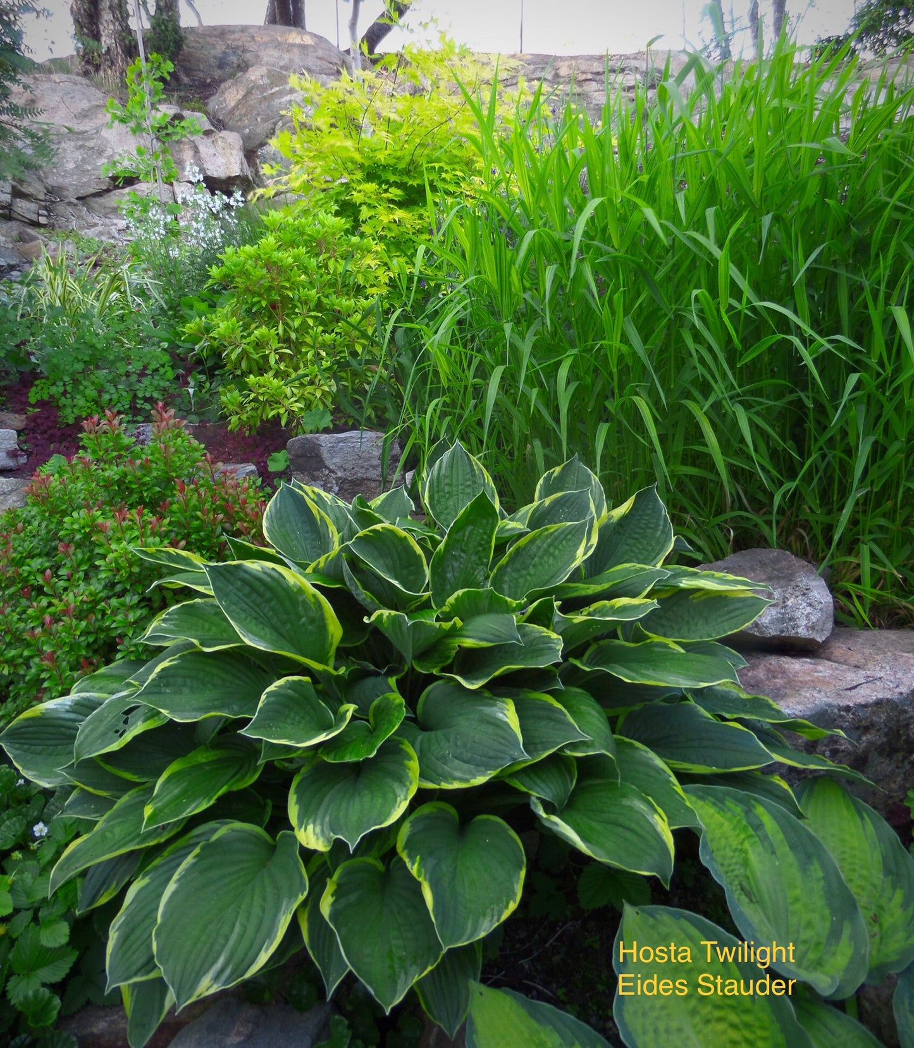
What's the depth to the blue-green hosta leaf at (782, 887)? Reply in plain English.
The camera's distance to the blue-green hosta leaf at (782, 887) comes out to 33.9 in.
